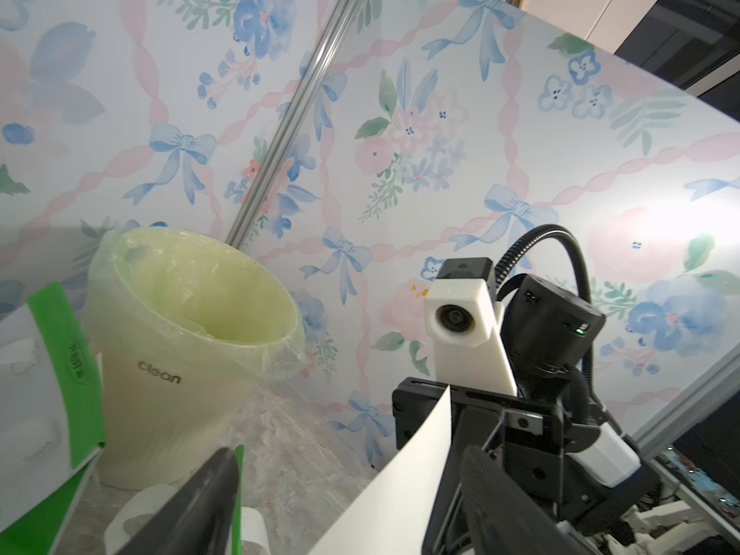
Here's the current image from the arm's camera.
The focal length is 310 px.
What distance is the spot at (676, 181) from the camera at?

around 60.1 cm

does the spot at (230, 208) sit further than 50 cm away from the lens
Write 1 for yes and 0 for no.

1

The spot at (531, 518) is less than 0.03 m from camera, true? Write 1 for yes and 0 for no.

0

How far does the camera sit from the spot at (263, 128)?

around 74.3 cm

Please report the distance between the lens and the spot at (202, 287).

around 54.3 cm

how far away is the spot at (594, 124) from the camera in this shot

around 62.2 cm

